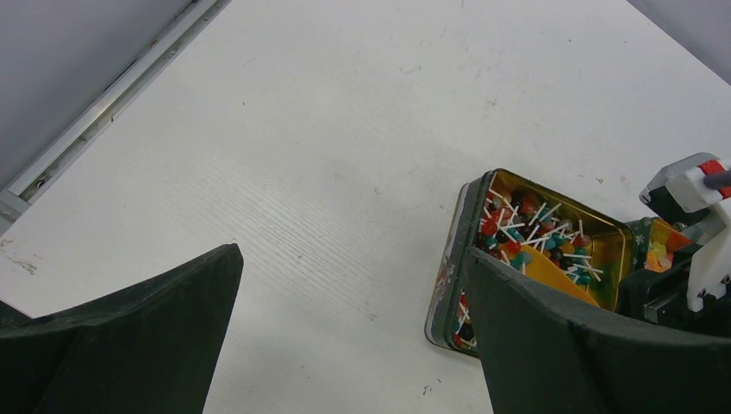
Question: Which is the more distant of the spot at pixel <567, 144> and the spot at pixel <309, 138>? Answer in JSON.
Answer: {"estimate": "spot at pixel <567, 144>"}

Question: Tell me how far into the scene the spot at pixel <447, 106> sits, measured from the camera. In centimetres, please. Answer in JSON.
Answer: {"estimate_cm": 41.1}

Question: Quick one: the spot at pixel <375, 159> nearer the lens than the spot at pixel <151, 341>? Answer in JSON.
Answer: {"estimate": false}

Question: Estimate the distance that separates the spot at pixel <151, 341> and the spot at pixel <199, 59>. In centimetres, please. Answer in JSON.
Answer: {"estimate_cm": 33.5}

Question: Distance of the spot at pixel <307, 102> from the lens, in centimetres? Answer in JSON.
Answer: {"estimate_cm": 37.0}

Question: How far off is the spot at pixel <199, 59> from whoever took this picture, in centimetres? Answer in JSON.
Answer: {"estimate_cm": 35.3}

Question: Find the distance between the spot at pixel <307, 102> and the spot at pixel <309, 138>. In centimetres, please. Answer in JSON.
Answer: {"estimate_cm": 3.8}

